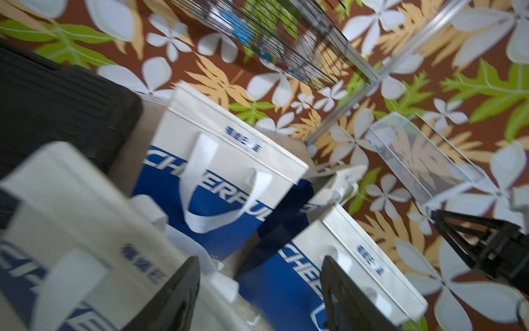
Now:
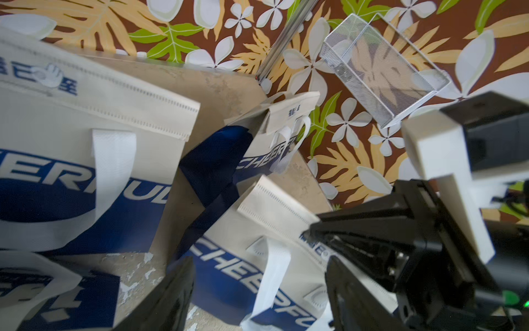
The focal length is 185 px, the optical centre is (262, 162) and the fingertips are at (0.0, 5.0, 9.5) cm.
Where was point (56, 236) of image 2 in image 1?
[200, 225]
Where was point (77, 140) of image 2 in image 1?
[242, 172]
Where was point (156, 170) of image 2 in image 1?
[270, 197]
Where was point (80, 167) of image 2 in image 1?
[233, 186]
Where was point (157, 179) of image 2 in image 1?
[267, 203]
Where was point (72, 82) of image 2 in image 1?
[258, 146]
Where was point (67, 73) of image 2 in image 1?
[259, 143]
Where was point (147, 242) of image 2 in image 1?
[231, 250]
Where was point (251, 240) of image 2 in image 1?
[323, 249]
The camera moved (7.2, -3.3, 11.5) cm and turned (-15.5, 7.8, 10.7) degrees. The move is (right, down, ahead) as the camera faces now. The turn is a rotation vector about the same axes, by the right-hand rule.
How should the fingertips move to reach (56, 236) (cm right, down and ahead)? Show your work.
In image 1: (200, 225)
Lens distortion: small
With the camera's turn undone = (200, 225) rotated by (15.5, -7.8, -10.7) degrees = (184, 187)
Shift in x = 184 - 56 = 128 px
Pixels from centre = 184 - 262 = -78 px
Depth = (focal length * move right - pixels from centre * move ahead) / shift = (185 * 7.2 - (-78) * 11.5) / 128 = (1332 - (-897)) / 128 = 2229 / 128 = 17.4 cm
Right of the camera: about -19.4 cm
Down from the camera: about 6.5 cm
Offset = (right, down, depth) - fingertips = (-19.4, 6.5, 17.4) - (0.0, 5.0, 9.5) = (-19.4, 1.5, 7.9) cm
Between the fingers? no
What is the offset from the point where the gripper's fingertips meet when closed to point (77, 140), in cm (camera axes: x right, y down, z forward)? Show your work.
In image 1: (242, 172)
Lens distortion: small
With the camera's turn undone = (242, 172) rotated by (15.5, -7.8, -10.7) degrees = (213, 127)
Shift in x = 213 - 77 = 136 px
Pixels from centre = 213 - 262 = -49 px
Depth = (focal length * move right - pixels from centre * move ahead) / shift = (185 * 7.2 - (-49) * 11.5) / 136 = (1332 - (-563.5)) / 136 = 1895.5 / 136 = 13.9 cm
Right of the camera = (x - centre x) * depth / focal length = (77 - 262) * 13.9 / 185 = -13.9 cm
Down from the camera = (y - centre y) * depth / focal length = (140 - 162) * 13.9 / 185 = -1.7 cm
Offset = (right, down, depth) - fingertips = (-13.9, -1.7, 13.9) - (0.0, 5.0, 9.5) = (-13.9, -6.7, 4.4) cm
Between the fingers? no
